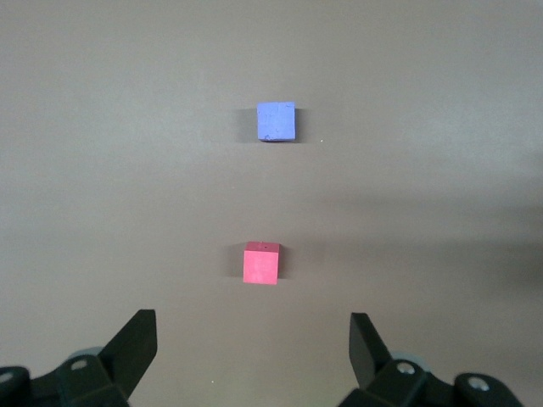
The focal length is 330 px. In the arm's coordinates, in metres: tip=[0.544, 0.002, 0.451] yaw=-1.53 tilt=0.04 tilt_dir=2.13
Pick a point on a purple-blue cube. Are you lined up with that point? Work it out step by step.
Purple-blue cube: pixel (274, 114)
Going straight down, the gripper lands at: (276, 214)
Gap right in the picture ≈ 0.002 m
Gap up in the picture ≈ 0.171 m
Picture right, in the arm's axes = (cos(yaw), sin(yaw)) = (cos(-1.53), sin(-1.53)) = (0.041, -0.999)
Picture up, in the arm's axes = (-sin(yaw), cos(yaw)) = (0.999, 0.041)
Move = gap right × picture right + gap up × picture up = 0.002 × (0.041, -0.999) + 0.171 × (0.999, 0.041) = (0.171, 0.005) m
New position = tip + move = (0.544, 0.002) + (0.171, 0.005) = (0.715, 0.007) m
Length of the move = √(0.171² + 0.005²) = 0.171 m
Lined up (within 0.02 m)? 0.171 ≥ 0.02, so no
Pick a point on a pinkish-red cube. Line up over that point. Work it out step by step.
Pinkish-red cube: pixel (260, 256)
Going straight down, the gripper lands at: (276, 214)
Gap right in the picture ≈ -0.027 m
Gap up in the picture ≈ -0.066 m
Picture right, in the arm's axes = (cos(yaw), sin(yaw)) = (cos(-1.53), sin(-1.53)) = (0.041, -0.999)
Picture up, in the arm's axes = (-sin(yaw), cos(yaw)) = (0.999, 0.041)
Move = gap right × picture right + gap up × picture up = -0.027 × (0.041, -0.999) + (-0.066) × (0.999, 0.041) = (-0.067, 0.024) m
New position = tip + move = (0.544, 0.002) + (-0.067, 0.024) = (0.477, 0.026) m
Length of the move = √((-0.067)² + 0.024²) = 0.071 m
Lined up to begin with (within 0.02 m)? 0.071 ≥ 0.02, so no
